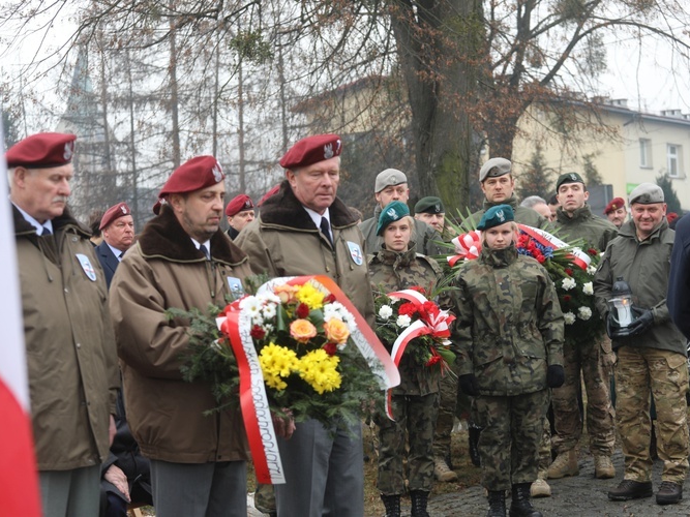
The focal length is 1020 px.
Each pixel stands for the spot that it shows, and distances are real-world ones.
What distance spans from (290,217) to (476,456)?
186 inches

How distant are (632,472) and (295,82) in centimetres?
772

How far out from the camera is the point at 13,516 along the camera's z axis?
1.86 metres

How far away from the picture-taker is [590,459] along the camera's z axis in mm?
9802

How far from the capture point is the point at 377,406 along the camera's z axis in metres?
4.95

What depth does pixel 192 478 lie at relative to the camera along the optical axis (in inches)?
185

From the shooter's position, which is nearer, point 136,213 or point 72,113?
point 72,113

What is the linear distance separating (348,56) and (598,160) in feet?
137

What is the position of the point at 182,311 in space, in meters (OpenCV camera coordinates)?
(-0.73, 0.24, 4.59)

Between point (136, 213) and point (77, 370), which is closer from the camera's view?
point (77, 370)

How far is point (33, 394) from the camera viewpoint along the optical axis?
13.5 ft

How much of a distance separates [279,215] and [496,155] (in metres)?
14.4

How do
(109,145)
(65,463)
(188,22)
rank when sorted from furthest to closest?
(109,145) > (188,22) > (65,463)

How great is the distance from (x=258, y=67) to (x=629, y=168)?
158 feet

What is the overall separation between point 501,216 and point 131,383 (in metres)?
3.56

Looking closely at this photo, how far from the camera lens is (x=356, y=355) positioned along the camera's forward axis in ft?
15.8

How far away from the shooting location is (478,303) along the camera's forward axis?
24.7 ft

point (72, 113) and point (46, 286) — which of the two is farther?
point (72, 113)

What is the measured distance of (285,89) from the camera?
14.0 meters

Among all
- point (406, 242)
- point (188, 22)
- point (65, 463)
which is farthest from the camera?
point (188, 22)

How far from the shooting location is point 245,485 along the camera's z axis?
502cm

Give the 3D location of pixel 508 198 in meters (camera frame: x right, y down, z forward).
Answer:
(1.48, -0.55, 9.24)

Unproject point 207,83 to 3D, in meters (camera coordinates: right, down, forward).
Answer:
(-1.85, -2.36, 13.73)
